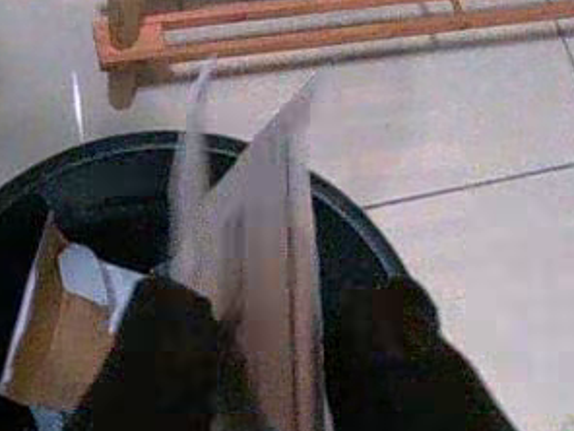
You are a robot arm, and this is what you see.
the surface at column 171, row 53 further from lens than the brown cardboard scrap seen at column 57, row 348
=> yep
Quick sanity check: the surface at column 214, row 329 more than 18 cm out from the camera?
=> nope
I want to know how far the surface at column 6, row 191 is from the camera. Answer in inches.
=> around 13.9 in
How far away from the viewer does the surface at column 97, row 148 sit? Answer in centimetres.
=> around 36.7 cm
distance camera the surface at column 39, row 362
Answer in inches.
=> around 14.5 in
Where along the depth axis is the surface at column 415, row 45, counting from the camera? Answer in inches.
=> around 27.6 in
